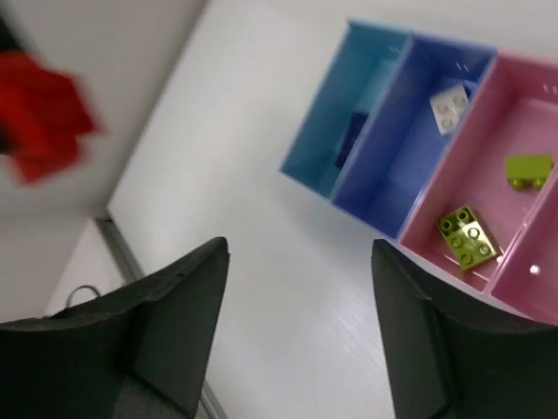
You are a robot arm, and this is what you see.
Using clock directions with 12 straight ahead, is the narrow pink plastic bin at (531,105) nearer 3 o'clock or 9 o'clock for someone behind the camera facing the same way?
3 o'clock
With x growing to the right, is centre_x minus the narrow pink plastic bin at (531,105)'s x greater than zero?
no
